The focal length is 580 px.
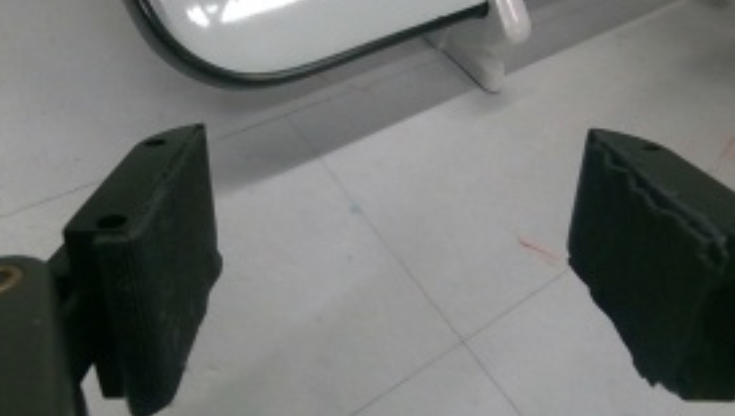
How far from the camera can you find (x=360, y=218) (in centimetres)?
17.4

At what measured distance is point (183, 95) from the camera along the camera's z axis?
0.190 meters

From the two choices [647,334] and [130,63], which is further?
[130,63]

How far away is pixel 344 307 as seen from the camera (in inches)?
6.14

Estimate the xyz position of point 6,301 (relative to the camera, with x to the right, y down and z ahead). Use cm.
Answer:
(-4.4, 1.1, 7.0)

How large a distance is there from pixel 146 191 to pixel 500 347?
4.23 inches

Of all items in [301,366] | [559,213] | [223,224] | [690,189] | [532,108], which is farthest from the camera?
[532,108]

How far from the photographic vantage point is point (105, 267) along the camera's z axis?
0.075 meters

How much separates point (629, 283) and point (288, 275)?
0.091 m

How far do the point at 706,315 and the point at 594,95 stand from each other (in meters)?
0.169

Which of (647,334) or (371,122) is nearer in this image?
(647,334)

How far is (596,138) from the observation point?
10.3 centimetres

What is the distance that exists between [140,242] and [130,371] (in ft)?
0.064

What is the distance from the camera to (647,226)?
0.287ft

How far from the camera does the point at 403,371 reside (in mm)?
148

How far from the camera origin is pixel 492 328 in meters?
0.160

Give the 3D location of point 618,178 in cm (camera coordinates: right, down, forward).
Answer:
(4.0, -0.5, 9.5)

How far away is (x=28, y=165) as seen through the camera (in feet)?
0.537

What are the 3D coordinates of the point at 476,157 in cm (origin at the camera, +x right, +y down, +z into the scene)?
(3.7, -1.7, 19.8)

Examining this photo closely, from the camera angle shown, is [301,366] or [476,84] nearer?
[301,366]

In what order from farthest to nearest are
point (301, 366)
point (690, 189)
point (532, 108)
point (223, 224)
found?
1. point (532, 108)
2. point (223, 224)
3. point (301, 366)
4. point (690, 189)
